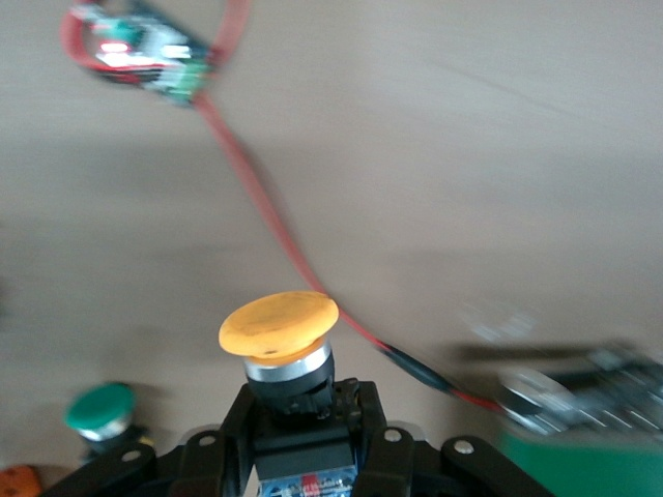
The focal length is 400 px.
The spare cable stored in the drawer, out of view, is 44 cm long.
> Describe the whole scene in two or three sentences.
A black gripper at the bottom of the view is around a push button with a yellow mushroom-shaped cap, above a plain greyish surface. A green-capped button and part of an orange object are at the lower left, and a blurry metallic item with something green below it is at the lower right. A red wire runs from a small circuit board at the top left down towards the metallic item.
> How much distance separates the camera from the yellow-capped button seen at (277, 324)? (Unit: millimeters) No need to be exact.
126
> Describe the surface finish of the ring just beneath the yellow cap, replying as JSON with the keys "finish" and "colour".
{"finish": "shiny metallic", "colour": "silver"}
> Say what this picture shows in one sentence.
It shows a close view of a black gripper at a yellow-capped push button, with other electronic parts and wiring scattered on a pale surface.
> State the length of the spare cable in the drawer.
44 cm
